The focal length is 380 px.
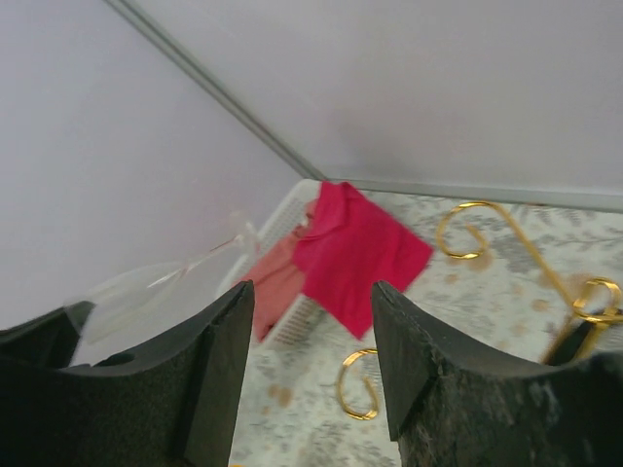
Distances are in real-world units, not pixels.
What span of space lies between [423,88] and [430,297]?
32.6 centimetres

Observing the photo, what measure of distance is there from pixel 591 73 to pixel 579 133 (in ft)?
0.32

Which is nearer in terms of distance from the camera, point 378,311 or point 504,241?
point 378,311

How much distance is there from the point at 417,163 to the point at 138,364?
0.71 metres

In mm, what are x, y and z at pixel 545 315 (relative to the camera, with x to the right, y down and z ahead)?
(306, 103, 500)

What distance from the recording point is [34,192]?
682 mm

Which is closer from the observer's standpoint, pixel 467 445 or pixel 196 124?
pixel 467 445

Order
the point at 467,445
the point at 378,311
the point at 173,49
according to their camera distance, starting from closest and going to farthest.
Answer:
1. the point at 467,445
2. the point at 378,311
3. the point at 173,49

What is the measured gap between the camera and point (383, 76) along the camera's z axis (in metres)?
0.55

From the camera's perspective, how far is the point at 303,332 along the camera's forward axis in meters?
0.75

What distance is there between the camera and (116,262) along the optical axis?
78.6 cm

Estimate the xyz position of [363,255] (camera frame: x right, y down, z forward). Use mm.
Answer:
(85, 31, 672)

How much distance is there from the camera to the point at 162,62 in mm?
771

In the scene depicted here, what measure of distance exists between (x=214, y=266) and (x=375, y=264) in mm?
422

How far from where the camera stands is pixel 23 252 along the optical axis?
0.69 metres

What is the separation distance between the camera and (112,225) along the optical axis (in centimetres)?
76.9

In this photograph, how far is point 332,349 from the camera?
70.8cm

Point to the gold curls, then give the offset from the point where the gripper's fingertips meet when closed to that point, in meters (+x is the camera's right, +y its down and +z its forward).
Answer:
[467, 229], offset (0.261, -0.033, 0.498)
